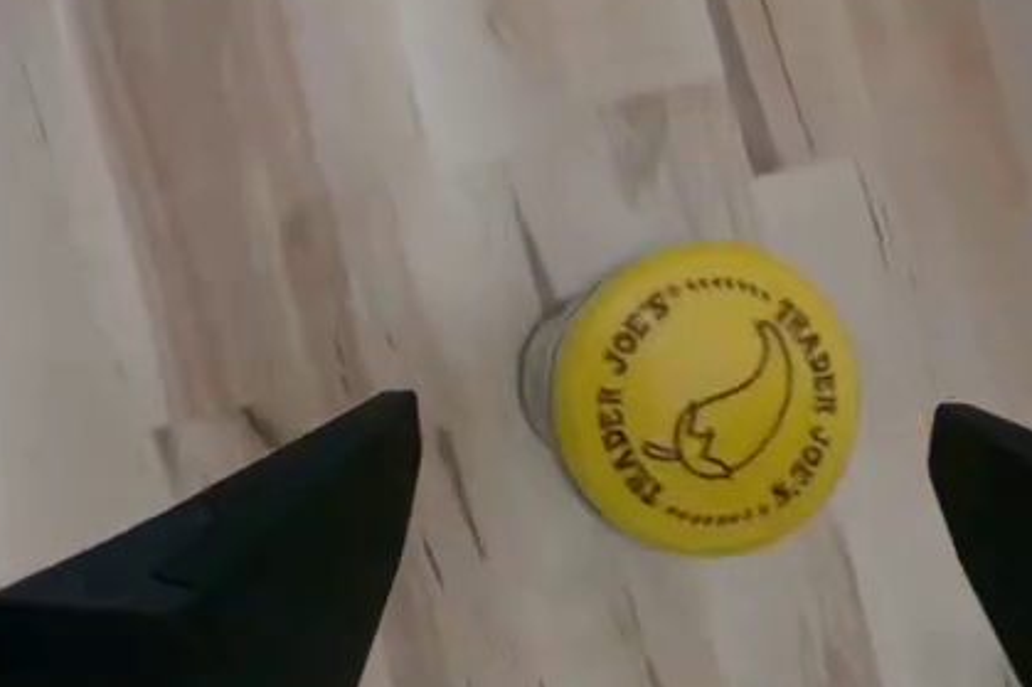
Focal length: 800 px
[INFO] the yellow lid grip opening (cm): 4.7
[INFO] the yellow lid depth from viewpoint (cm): 12.1
